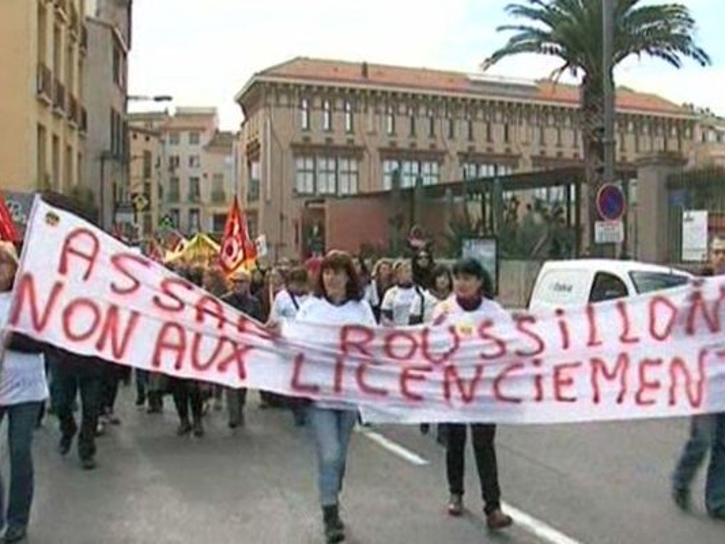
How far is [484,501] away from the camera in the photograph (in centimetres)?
766

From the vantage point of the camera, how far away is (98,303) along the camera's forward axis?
747 cm

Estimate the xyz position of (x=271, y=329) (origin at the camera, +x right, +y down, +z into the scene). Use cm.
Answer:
(-57, 36, 775)

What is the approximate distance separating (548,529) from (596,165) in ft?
69.2

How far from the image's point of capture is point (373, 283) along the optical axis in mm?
16269

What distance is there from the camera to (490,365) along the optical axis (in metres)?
7.82

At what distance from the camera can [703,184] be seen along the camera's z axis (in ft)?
76.2

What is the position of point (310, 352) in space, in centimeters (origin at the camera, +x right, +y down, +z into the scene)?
(-32, 50, 766)

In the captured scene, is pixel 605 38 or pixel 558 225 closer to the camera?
pixel 605 38

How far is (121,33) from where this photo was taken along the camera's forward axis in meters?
62.4

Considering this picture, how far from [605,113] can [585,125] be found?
8.45 metres

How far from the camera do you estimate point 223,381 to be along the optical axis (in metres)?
7.66

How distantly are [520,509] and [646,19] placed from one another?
20382mm

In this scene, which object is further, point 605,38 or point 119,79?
point 119,79

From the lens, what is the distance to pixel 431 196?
181 ft

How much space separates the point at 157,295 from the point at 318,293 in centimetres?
100

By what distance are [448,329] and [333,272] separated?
866 mm

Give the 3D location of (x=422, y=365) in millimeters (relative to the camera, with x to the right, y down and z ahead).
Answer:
(376, 586, 7799)

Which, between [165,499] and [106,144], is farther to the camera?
[106,144]

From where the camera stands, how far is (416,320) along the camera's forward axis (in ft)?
42.1

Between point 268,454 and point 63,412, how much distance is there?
1889mm

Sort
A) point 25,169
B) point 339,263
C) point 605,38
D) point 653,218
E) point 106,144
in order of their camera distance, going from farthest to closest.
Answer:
1. point 106,144
2. point 25,169
3. point 653,218
4. point 605,38
5. point 339,263

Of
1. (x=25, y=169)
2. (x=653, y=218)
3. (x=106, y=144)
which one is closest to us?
(x=653, y=218)
